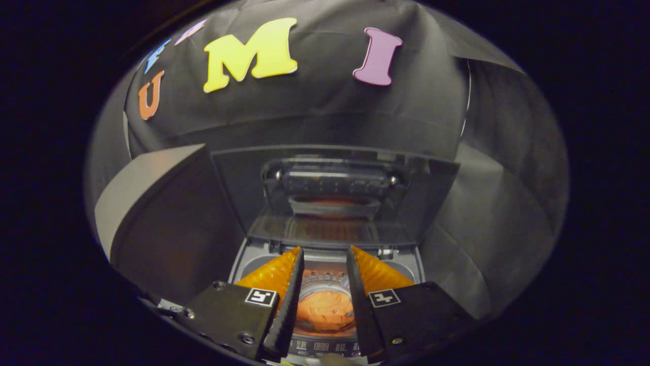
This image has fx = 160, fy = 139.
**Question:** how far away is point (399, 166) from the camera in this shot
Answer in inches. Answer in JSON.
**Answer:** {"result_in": 7.4}

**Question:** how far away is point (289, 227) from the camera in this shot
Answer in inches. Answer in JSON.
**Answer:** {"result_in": 10.4}

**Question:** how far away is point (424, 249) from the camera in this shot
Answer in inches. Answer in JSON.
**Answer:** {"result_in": 26.2}

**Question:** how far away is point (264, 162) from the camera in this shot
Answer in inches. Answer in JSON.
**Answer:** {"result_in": 7.6}

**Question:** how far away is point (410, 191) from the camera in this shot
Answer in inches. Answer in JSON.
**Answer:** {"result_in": 8.4}

